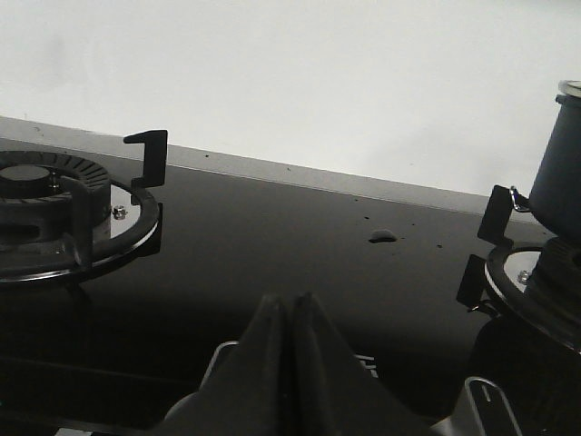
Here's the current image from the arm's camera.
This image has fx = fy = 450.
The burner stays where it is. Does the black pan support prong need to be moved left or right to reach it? Left.
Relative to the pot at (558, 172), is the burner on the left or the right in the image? Left.
